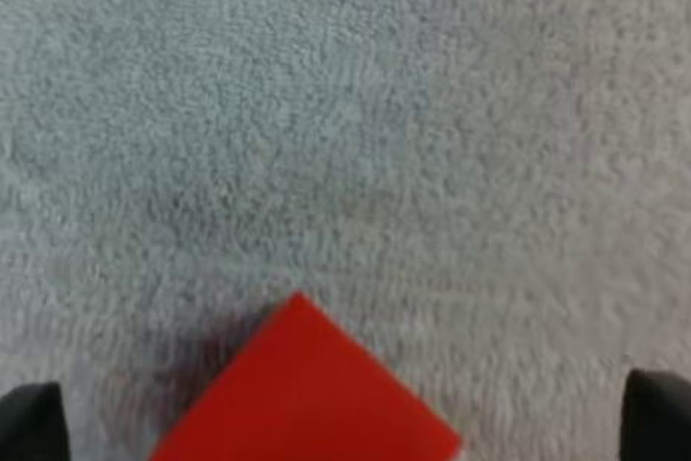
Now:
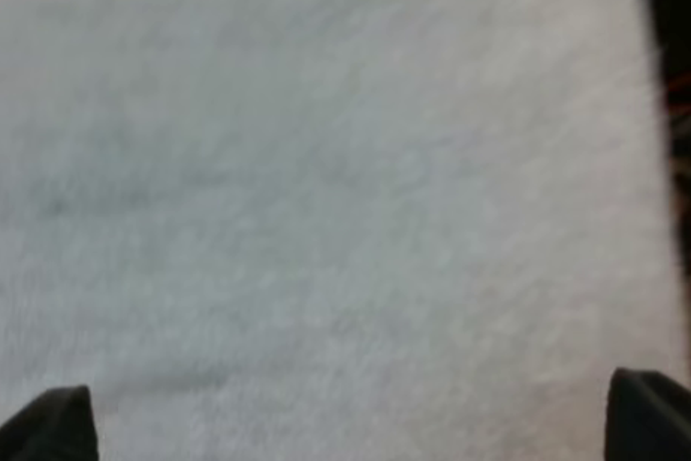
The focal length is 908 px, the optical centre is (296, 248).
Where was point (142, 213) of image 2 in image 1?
[188, 253]
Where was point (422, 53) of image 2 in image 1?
out of view
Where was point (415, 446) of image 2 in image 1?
out of view
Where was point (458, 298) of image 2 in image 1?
out of view
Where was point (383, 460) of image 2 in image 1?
out of view
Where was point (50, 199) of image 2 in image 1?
out of view
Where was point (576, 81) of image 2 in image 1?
out of view
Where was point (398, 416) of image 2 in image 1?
out of view
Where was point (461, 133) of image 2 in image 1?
out of view
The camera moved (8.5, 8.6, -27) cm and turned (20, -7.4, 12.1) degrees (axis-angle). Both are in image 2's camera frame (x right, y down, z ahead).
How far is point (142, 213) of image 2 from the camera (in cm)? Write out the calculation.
In image 1: (188, 253)
Lens distortion: small
Corrected for the turn = (188, 253) rotated by (-20, 7.4, -12.1) degrees = (342, 593)
Disparity in y = 593 − 213 = 380 px
Pixels from centre = 593 − 248 = 345 px
Depth = (focal length × move down − pixels from centre × move ahead) ÷ disparity = (908 × 8.6 − 345 × (-27)) ÷ 380 = (7808.8 − (-9315)) ÷ 380 = 17123.8 ÷ 380 = 45.1 cm
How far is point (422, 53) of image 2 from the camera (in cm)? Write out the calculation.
In image 1: out of view, so can't triangulate
Depth ≈ 47.6 cm
